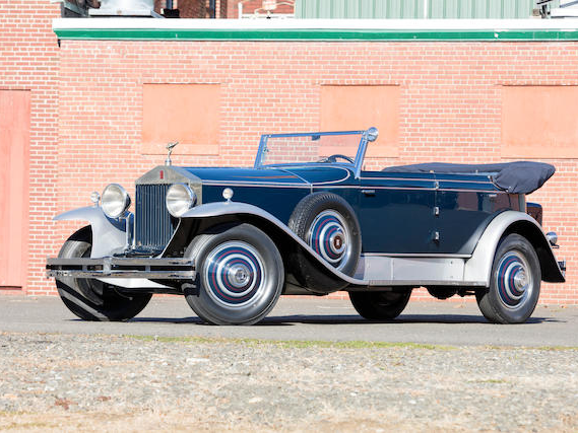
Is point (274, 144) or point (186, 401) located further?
point (274, 144)

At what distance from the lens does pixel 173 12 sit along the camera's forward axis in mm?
32292

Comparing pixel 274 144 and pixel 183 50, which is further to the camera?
pixel 183 50

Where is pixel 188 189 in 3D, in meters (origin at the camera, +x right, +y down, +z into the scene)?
(-0.84, -0.23, 14.85)

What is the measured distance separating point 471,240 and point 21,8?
43.1ft

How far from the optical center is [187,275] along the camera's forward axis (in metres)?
14.1

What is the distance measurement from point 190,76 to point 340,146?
10765mm

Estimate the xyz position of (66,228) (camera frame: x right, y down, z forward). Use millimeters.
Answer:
(-3493, 191, 27882)

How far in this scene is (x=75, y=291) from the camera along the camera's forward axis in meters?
16.3

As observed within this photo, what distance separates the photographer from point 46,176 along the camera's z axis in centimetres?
2830

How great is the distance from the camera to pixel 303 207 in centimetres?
1537

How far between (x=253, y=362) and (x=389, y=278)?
20.0ft

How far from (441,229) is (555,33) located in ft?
36.0

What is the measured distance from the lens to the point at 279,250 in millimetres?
15578

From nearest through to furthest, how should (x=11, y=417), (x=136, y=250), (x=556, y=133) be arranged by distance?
(x=11, y=417), (x=136, y=250), (x=556, y=133)

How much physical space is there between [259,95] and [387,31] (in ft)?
7.34

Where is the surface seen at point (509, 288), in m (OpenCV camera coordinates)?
(2.17, 0.71, 17.53)

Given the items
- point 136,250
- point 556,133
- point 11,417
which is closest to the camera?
point 11,417

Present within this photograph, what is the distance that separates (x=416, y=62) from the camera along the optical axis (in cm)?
2766

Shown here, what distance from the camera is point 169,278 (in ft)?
46.6

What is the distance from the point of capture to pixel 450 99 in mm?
27559

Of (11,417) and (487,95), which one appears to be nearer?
(11,417)

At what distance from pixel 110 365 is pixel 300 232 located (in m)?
5.20
